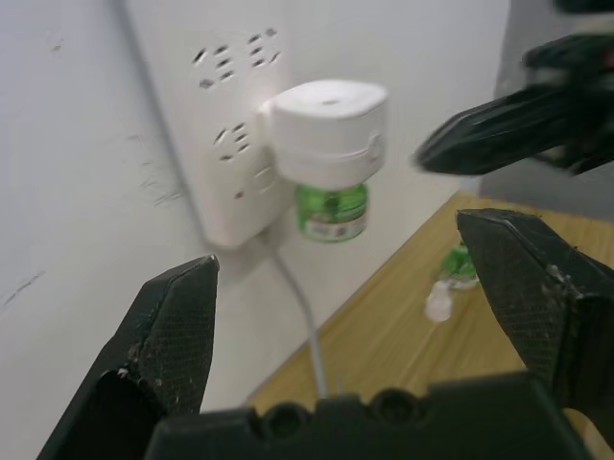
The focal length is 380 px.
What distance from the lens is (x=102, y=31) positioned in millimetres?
169

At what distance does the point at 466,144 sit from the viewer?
170 mm

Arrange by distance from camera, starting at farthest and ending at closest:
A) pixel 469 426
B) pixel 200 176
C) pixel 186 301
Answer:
1. pixel 200 176
2. pixel 186 301
3. pixel 469 426

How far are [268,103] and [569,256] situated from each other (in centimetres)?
18.3

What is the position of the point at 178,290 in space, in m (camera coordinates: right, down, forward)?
(-0.028, 0.013, 0.082)

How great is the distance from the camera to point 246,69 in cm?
20.2

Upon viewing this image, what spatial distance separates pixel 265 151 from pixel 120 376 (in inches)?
7.22

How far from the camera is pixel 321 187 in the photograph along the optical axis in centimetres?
19.4

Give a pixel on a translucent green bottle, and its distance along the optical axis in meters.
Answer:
(333, 212), 0.209 meters

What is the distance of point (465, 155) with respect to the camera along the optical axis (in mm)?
172

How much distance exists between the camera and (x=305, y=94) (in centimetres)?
20.3

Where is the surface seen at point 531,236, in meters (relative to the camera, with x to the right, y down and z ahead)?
(0.045, 0.001, 0.076)

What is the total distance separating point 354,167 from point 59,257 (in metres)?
0.151

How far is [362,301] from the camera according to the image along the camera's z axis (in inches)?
17.39

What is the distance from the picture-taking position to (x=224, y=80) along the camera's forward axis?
194 millimetres

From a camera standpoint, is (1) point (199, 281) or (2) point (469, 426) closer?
(2) point (469, 426)

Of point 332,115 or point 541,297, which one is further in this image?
point 332,115

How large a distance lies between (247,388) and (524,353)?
0.299 m
